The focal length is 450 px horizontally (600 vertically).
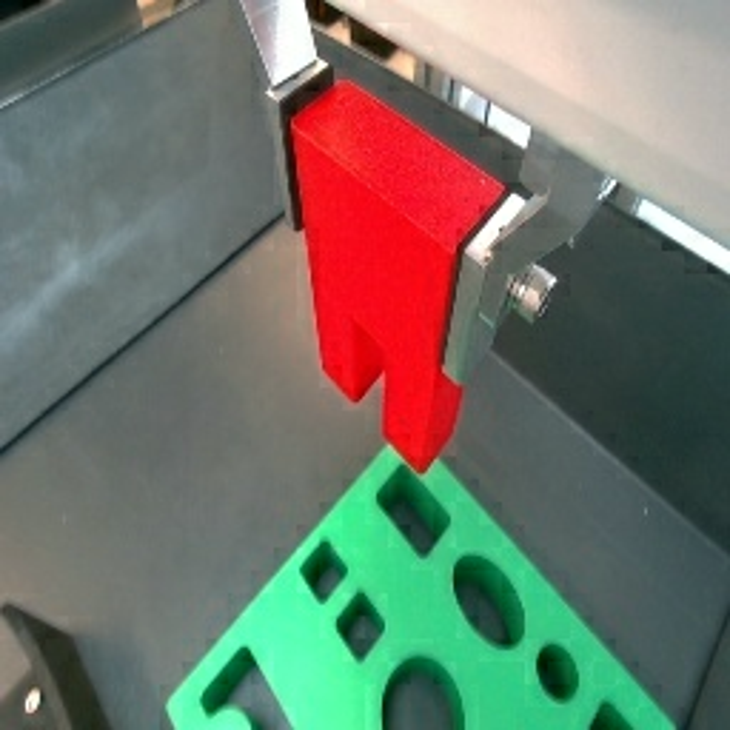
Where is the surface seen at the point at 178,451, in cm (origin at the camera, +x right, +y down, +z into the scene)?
(-17.1, 6.3, 42.5)

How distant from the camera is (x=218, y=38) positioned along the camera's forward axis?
0.53m

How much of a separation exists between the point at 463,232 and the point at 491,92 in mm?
37

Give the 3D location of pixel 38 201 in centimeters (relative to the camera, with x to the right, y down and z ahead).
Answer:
(-32.3, -12.5, 44.7)

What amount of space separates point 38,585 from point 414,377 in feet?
1.27

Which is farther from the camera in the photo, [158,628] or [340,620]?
[158,628]

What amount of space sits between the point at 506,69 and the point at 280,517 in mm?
360

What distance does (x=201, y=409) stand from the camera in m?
0.45

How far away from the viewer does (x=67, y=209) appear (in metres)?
0.46

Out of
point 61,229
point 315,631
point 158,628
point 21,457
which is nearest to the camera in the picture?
point 315,631

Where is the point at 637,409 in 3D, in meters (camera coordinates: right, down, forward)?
(0.236, 0.028, 0.371)

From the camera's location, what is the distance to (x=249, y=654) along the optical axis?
0.32 m

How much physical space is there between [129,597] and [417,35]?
397mm

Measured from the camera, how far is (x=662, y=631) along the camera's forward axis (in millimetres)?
341

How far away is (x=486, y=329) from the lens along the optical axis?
12.6 centimetres

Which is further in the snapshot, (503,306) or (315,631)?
(315,631)

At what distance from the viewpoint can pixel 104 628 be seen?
1.167 ft

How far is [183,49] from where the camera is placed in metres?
0.51

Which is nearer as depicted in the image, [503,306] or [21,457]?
[503,306]

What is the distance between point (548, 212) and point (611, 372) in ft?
1.10

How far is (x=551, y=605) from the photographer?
305 mm

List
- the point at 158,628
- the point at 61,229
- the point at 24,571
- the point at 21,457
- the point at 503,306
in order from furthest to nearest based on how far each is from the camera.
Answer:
the point at 61,229 → the point at 21,457 → the point at 24,571 → the point at 158,628 → the point at 503,306

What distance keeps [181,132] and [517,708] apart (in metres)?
0.53
